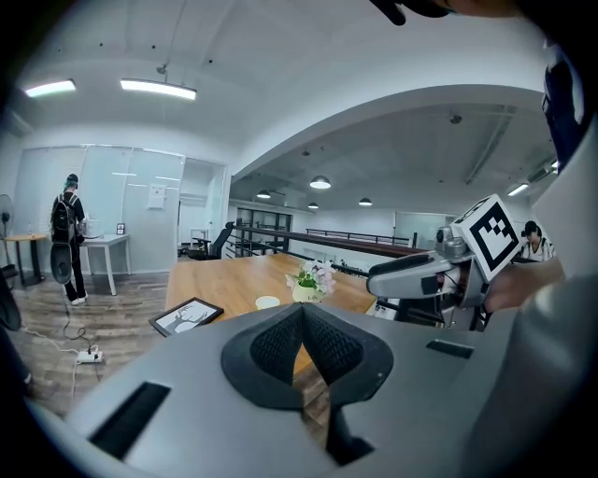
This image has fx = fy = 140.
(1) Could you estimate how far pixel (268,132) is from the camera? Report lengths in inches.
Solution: approx. 79.8 in
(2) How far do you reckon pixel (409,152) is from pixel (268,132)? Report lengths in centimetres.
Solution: approx. 361.7 cm
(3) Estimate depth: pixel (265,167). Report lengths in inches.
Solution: approx. 196.3 in
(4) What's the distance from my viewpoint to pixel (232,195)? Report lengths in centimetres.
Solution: approx. 561.2 cm
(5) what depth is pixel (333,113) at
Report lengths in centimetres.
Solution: approx. 113.6 cm
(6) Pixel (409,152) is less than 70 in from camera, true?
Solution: no
